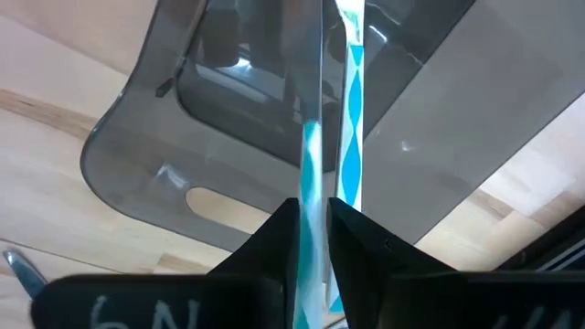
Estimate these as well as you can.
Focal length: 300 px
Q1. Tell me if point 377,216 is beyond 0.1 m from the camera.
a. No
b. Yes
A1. b. Yes

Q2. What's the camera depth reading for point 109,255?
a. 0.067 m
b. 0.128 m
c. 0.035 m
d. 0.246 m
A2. d. 0.246 m

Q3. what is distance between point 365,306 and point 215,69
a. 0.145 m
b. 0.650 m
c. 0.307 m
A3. a. 0.145 m

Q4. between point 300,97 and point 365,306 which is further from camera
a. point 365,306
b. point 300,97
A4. b. point 300,97

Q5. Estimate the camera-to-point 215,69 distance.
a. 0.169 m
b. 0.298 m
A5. a. 0.169 m

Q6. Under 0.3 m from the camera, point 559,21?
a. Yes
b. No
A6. a. Yes

